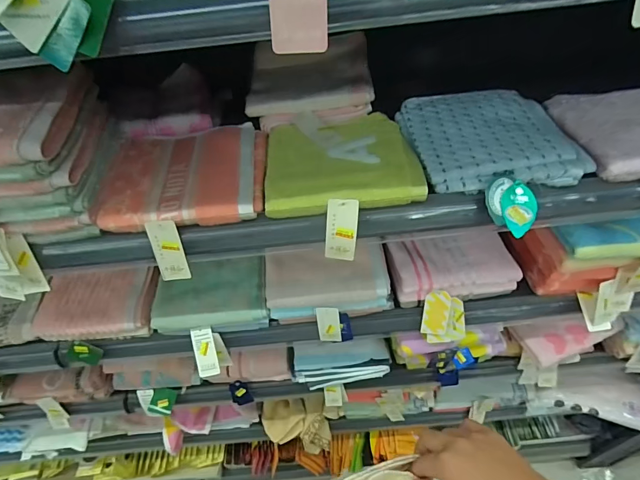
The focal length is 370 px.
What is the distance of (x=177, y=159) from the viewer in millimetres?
497

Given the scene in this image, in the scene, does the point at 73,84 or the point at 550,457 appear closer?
the point at 73,84

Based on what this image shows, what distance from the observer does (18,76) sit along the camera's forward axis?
40.2 centimetres

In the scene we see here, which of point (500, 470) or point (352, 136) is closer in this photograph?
point (500, 470)

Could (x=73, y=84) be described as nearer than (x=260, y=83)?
Yes

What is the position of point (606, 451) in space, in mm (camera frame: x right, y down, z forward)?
(937, 692, 1226)

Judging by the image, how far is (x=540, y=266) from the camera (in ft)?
1.95

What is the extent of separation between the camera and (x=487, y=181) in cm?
43.1

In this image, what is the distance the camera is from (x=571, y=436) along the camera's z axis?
1.22 m

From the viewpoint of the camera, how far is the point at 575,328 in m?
0.70

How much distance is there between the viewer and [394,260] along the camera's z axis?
23.66 inches

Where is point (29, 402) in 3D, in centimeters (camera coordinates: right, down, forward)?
(-64.2, 35.9, 82.7)

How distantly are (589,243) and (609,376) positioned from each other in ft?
2.51

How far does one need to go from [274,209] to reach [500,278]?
0.37 metres

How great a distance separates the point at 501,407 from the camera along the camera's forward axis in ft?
3.32

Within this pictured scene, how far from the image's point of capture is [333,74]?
55.4cm

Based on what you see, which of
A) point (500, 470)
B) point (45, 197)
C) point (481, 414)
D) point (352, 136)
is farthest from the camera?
point (481, 414)

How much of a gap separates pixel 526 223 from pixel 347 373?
1.627 ft

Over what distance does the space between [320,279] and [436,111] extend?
29.4 centimetres

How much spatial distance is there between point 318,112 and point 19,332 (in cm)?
61.8

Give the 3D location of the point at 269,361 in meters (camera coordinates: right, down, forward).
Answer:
(-0.109, 0.261, 0.804)

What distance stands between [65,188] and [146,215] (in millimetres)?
84

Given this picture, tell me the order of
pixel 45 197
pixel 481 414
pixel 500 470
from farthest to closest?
pixel 481 414 > pixel 45 197 > pixel 500 470
